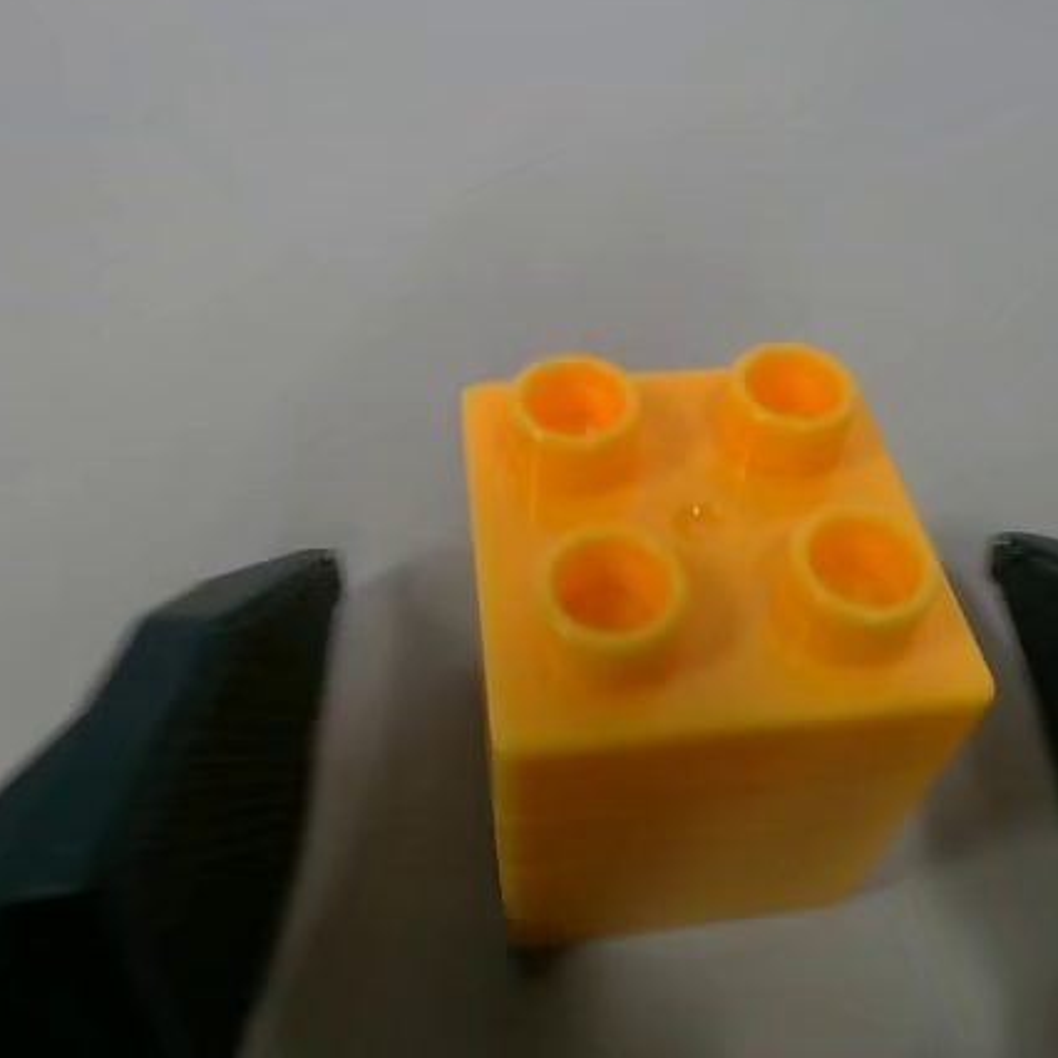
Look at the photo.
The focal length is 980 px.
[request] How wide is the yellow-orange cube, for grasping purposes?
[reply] 1.4 inches.
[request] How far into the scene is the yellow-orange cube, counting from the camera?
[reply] 2.8 inches.
